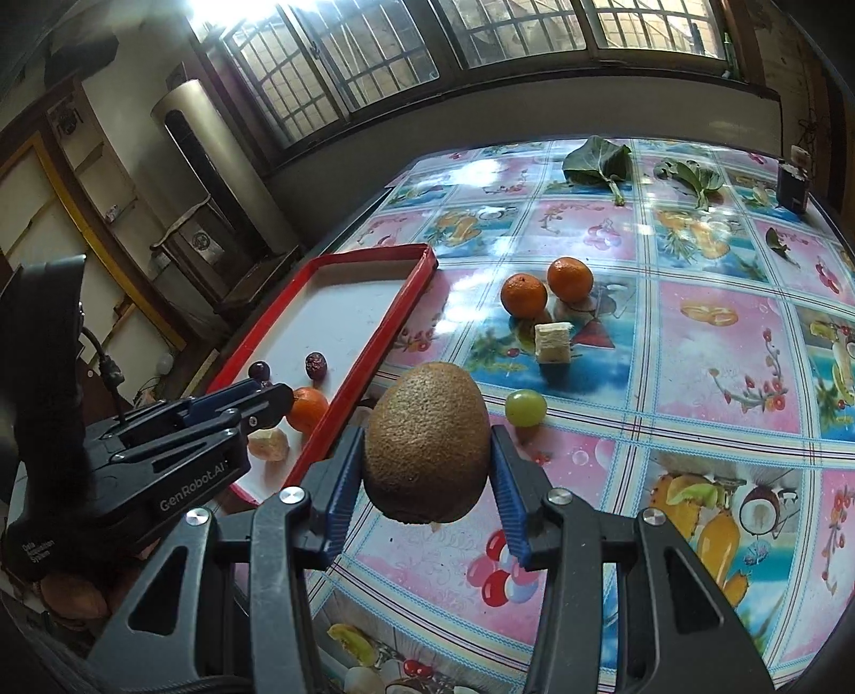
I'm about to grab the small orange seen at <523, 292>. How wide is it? 0.036 meters
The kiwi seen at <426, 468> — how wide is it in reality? 0.040 meters
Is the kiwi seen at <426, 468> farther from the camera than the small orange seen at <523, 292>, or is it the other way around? the small orange
